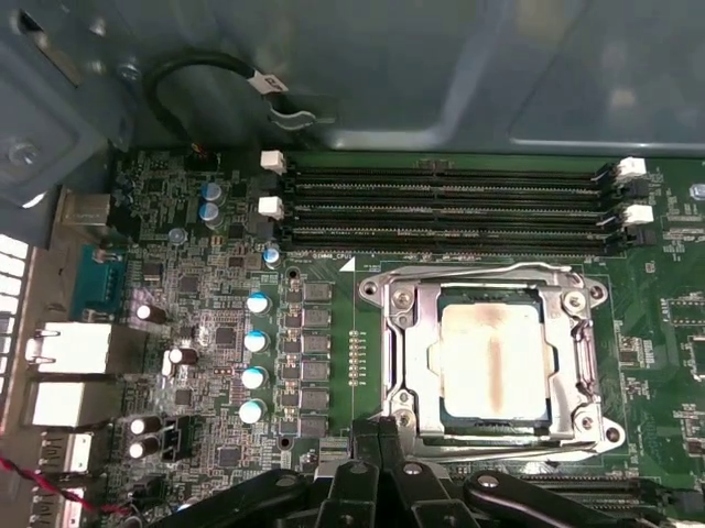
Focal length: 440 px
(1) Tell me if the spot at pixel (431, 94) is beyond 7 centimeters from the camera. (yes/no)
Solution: Yes.
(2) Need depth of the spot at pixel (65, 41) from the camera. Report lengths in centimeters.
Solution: 11.8 centimeters.
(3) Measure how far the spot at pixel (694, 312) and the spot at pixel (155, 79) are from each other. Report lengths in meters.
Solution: 0.224 meters.
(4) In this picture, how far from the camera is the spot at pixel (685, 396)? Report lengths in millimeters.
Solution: 172 millimeters.
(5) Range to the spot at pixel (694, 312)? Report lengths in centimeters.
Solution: 18.0 centimeters.
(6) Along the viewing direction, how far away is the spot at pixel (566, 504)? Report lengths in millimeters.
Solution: 97 millimeters.
